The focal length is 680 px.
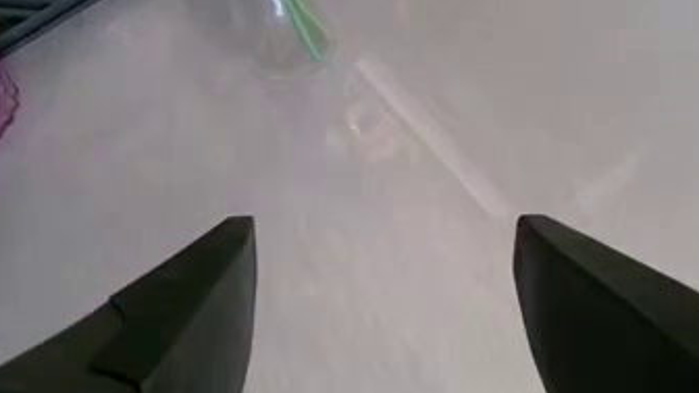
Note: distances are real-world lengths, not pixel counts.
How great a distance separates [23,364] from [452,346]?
0.30 m

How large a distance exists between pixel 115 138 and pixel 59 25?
112mm

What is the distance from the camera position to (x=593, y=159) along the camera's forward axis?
0.37 meters

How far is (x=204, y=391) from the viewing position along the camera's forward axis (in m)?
0.08

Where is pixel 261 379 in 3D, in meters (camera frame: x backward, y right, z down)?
(-0.355, -0.046, 0.093)

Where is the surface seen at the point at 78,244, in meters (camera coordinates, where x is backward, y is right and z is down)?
(-0.400, -0.162, 0.028)

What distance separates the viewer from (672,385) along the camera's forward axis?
7.0 cm

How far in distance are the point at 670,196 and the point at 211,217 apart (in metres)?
0.25

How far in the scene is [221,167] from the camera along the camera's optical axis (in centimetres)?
40.5

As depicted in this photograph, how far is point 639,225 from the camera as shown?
13.98 inches

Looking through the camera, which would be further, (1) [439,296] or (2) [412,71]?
(2) [412,71]

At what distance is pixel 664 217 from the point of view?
0.35 meters

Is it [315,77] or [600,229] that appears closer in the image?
[600,229]

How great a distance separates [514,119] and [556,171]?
0.126 ft

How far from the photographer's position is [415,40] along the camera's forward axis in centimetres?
41.9

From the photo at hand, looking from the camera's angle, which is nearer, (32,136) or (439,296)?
(439,296)

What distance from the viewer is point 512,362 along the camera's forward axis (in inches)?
13.38

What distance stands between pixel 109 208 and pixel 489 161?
0.23 m

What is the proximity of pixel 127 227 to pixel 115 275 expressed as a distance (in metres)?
0.03

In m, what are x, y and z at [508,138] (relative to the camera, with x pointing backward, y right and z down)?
(-0.385, 0.090, -0.034)

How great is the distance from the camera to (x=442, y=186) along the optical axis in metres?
0.38
